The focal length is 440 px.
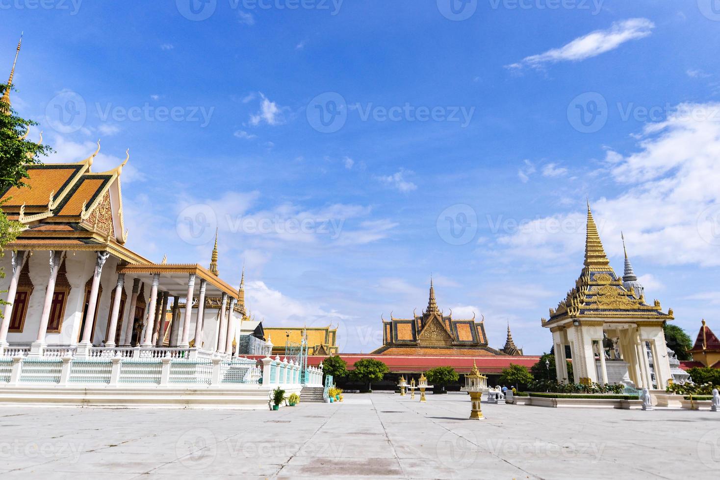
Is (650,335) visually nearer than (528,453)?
No

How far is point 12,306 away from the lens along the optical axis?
19062 millimetres

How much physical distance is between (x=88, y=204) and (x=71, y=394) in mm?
10714

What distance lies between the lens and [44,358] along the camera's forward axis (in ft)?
50.5

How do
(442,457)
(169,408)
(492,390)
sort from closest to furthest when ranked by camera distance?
(442,457), (169,408), (492,390)

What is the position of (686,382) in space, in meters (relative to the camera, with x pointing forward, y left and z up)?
(21.30, -16.00, -7.00)

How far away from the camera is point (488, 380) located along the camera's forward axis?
1855 inches

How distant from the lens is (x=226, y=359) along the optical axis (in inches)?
777

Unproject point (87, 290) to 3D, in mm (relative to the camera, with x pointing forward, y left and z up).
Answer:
(20766, 13024, -2399)

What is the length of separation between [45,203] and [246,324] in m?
32.5

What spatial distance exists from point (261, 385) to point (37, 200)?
53.3ft

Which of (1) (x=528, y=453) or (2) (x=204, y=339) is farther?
(2) (x=204, y=339)

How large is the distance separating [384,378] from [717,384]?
29.6m

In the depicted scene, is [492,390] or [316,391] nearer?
[316,391]

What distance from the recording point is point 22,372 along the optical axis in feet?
50.5

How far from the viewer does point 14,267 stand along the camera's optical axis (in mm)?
19141

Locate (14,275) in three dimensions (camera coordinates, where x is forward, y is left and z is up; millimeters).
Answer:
(19109, 15173, -1540)

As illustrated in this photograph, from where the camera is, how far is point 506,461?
523 centimetres

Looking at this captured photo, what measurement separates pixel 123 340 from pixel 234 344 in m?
22.3

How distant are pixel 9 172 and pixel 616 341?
36305 mm

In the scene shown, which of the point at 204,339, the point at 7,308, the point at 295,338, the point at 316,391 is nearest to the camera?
the point at 7,308

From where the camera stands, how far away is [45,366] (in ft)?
50.2

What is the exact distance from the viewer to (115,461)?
4703 mm
